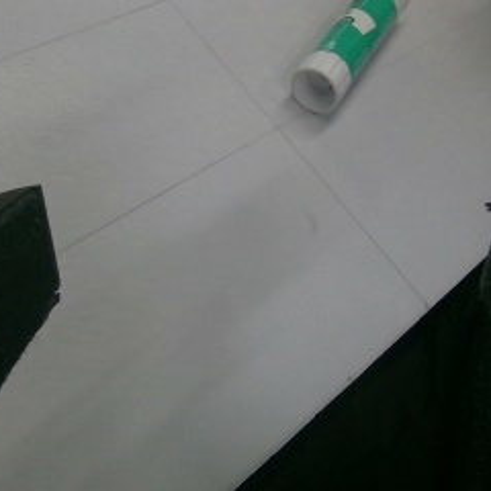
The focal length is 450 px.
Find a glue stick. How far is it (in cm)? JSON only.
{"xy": [344, 43], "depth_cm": 20.6}
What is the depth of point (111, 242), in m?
0.174
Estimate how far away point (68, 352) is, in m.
0.156
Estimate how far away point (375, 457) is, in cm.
21.5
